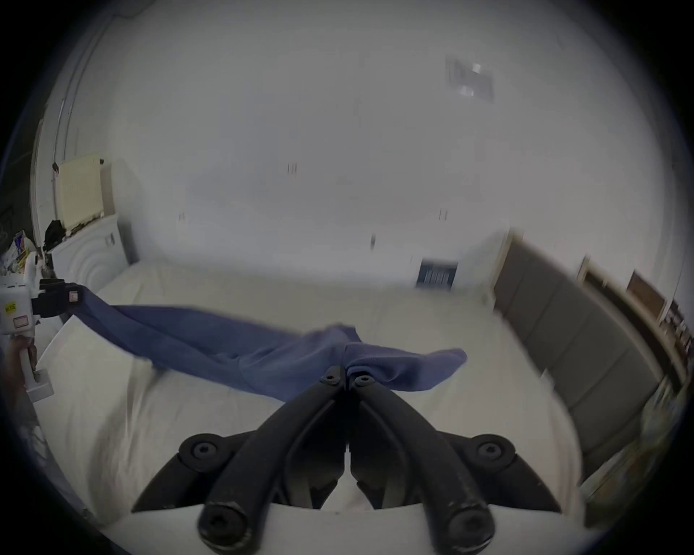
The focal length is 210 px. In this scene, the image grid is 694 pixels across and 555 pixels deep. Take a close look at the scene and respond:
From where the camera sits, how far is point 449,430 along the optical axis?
1.022 feet

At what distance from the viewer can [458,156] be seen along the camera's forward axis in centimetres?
61.6

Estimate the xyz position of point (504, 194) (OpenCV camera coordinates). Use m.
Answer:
(0.658, -0.351, 0.649)

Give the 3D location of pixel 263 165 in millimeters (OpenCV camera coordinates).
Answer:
(-332, -447, 694)

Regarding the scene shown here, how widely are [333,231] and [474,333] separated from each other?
0.642 metres

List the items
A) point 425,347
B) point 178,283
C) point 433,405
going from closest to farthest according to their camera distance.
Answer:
1. point 433,405
2. point 425,347
3. point 178,283

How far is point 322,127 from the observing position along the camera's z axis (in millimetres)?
614

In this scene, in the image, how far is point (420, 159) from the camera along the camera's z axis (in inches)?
25.32

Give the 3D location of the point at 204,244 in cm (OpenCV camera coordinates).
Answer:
(-72.9, -17.2, 88.3)

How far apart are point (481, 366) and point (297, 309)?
0.586m

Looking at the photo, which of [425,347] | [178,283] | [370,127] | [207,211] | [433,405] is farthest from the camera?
[207,211]

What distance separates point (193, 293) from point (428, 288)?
96.3cm

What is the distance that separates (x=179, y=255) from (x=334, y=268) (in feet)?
3.050

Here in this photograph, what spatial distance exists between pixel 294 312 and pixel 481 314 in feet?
2.241

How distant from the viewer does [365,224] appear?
2.566ft

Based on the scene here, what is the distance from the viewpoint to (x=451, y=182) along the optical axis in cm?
66.7

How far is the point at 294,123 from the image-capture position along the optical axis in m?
0.609

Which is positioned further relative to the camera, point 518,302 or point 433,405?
point 518,302

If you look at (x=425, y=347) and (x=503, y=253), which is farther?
(x=503, y=253)

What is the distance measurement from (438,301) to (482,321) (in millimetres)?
185

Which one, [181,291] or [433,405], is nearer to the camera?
[433,405]

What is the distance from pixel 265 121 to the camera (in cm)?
60.4

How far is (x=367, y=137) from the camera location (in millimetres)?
625
